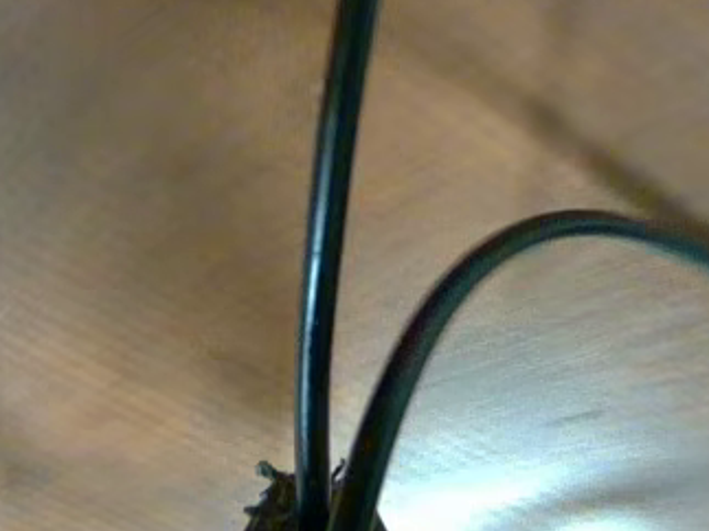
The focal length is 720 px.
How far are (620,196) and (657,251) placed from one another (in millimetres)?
10

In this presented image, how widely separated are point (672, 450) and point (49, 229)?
0.10 m

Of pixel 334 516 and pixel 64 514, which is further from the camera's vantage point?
pixel 64 514

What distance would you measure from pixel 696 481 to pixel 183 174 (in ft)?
0.30

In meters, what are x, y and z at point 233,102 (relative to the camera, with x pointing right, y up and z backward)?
(-0.015, 0.020, -0.089)

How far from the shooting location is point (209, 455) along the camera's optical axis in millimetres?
104

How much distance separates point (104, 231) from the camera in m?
0.09

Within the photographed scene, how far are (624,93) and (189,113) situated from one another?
2.19 inches

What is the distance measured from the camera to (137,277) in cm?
9.5

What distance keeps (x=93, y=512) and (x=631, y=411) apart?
8.2 centimetres

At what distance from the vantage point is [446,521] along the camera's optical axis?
4.38 inches

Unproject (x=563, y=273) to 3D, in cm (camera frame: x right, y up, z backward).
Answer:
(2.9, -0.1, -10.0)

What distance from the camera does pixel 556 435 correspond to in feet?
0.35

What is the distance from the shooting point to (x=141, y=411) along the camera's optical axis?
101mm

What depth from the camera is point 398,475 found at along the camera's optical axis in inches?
4.22

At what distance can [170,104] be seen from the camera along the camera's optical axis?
8.8 centimetres

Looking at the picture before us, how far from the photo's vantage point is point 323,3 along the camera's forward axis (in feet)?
0.28

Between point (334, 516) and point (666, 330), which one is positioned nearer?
point (334, 516)

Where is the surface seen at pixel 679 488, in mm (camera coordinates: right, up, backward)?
(51, -35, -113)

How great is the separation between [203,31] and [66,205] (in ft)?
0.09
